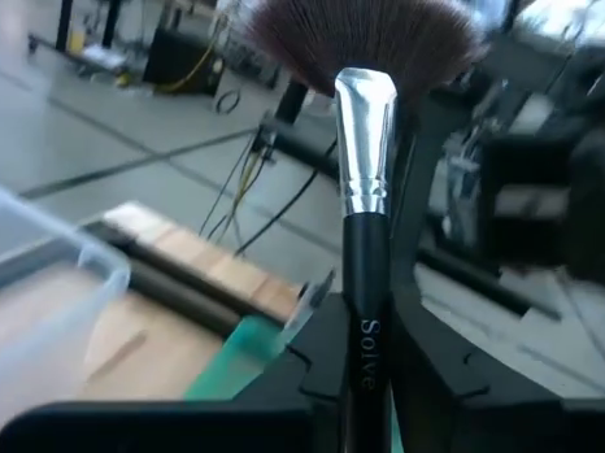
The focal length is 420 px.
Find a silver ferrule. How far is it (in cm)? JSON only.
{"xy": [365, 86], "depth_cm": 10.0}
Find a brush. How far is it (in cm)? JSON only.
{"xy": [373, 51], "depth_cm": 10.3}
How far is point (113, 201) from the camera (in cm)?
226.8
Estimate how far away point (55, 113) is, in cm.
289.1
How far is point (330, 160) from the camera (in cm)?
92.5
